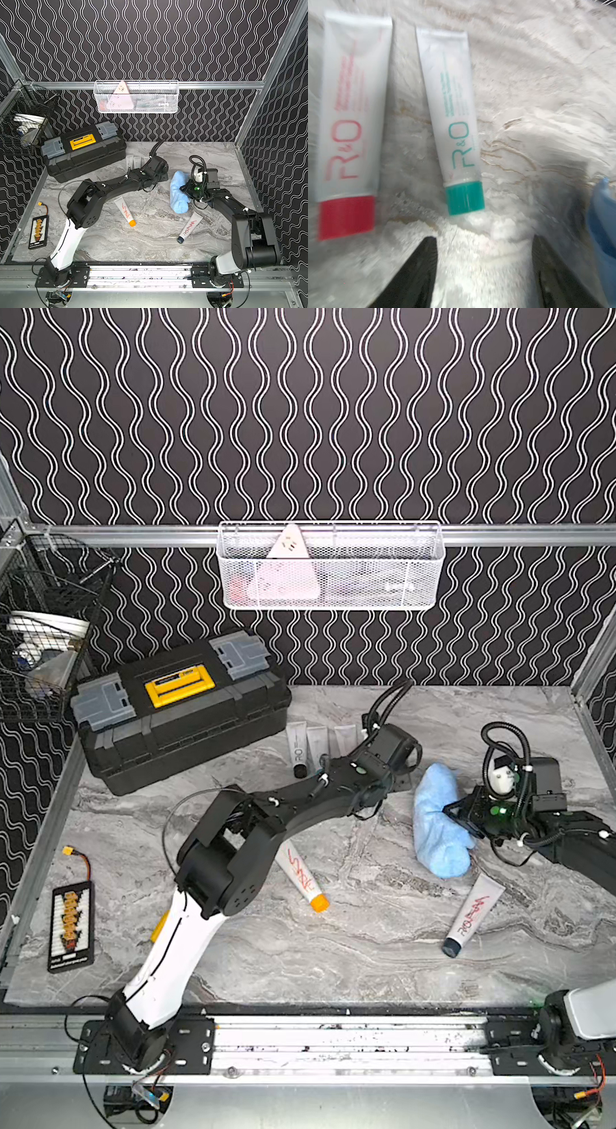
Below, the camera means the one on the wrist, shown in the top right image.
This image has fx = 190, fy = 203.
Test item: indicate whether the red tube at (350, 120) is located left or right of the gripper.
left
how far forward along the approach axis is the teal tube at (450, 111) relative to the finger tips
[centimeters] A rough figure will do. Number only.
8
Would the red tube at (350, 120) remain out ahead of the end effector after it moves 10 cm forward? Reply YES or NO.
NO
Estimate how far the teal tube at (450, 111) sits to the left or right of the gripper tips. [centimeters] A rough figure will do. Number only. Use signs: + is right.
-3
